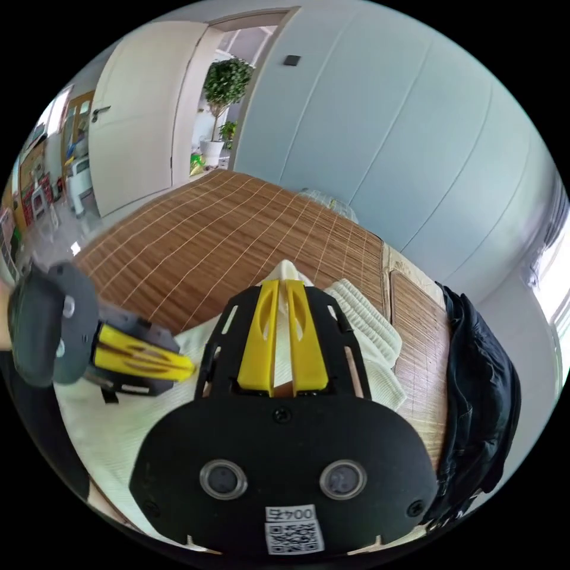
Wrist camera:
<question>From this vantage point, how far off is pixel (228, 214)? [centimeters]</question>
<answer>45.5 centimetres</answer>
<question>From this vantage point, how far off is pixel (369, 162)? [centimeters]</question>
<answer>85.8 centimetres</answer>
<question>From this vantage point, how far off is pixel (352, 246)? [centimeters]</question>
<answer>54.6 centimetres</answer>
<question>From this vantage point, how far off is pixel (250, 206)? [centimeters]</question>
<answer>50.9 centimetres</answer>
